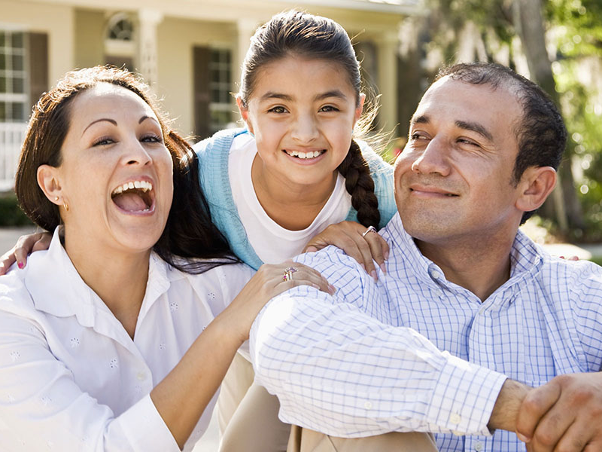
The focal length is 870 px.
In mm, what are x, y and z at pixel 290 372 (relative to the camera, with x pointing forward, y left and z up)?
(2219, 27, -371)

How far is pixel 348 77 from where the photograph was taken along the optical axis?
3.42 m

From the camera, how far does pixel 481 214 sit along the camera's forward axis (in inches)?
116

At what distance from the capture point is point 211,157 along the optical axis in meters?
3.69

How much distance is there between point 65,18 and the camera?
1552 centimetres

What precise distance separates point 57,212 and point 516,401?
5.59ft

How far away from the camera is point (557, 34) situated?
20.8 meters

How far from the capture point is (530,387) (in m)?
2.17

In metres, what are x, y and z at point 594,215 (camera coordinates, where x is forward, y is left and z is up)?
(13.83, -4.72, 0.18)

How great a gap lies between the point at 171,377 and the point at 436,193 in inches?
42.3

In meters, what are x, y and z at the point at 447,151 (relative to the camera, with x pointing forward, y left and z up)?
(2.94, -0.50, 0.25)

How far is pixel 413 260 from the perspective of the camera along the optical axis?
300 centimetres

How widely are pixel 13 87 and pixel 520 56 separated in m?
9.65

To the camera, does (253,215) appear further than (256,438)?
Yes

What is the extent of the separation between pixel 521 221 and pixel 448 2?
14.3 m

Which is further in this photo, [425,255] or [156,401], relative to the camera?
[425,255]

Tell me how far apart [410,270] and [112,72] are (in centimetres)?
121

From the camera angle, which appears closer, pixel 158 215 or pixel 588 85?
pixel 158 215

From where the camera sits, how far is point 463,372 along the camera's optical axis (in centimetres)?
212

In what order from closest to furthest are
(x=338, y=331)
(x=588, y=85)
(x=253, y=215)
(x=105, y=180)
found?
(x=338, y=331) → (x=105, y=180) → (x=253, y=215) → (x=588, y=85)

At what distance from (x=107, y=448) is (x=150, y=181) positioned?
0.84 m

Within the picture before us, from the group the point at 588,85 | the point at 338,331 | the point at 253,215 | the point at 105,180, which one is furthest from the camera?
the point at 588,85

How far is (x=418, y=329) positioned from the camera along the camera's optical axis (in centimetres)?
289
